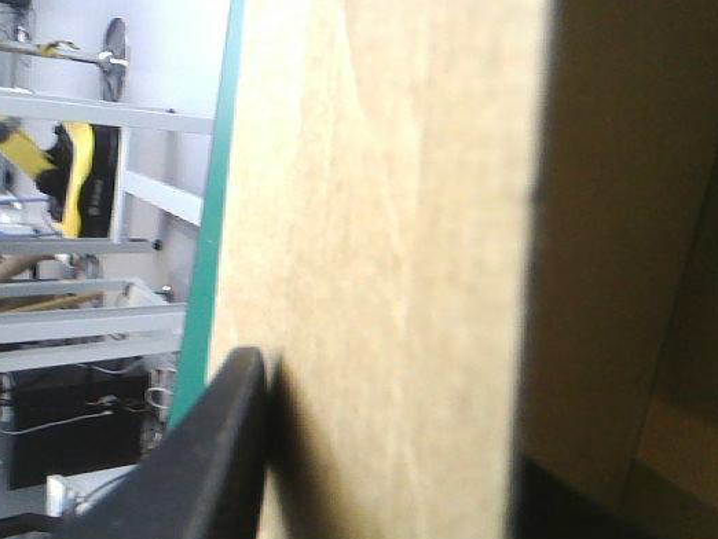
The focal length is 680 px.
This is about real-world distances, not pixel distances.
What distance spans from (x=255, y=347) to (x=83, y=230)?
346.5 centimetres

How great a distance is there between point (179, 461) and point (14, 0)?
5.580 metres

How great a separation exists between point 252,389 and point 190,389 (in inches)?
20.51

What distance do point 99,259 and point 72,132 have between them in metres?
0.705

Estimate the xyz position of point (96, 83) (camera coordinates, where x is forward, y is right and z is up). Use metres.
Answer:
(3.412, -1.356, 0.965)

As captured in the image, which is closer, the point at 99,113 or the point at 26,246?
the point at 99,113

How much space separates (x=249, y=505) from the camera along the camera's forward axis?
0.100m

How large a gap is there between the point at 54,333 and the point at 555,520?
7.081 feet

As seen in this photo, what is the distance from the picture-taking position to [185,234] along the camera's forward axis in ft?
9.352

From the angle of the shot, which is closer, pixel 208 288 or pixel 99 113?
pixel 208 288

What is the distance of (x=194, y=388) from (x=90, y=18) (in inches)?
142.70

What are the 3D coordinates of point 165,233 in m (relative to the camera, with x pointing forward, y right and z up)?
(3.022, -0.870, 0.164)

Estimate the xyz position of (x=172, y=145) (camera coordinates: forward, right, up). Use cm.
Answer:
(281.9, -79.0, 52.8)

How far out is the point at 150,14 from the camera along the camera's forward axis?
114.48 inches

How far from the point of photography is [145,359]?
2701mm

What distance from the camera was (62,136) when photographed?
3285mm

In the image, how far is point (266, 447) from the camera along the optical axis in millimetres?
116

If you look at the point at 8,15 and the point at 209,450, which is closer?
the point at 209,450

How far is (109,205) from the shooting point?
3286mm

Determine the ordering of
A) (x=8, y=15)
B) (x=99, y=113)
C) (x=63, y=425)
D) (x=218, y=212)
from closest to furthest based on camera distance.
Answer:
1. (x=218, y=212)
2. (x=99, y=113)
3. (x=63, y=425)
4. (x=8, y=15)

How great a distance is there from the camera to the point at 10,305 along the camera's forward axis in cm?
323.0

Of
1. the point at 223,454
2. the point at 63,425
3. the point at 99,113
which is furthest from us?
the point at 63,425

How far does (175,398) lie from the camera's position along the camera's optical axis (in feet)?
2.041
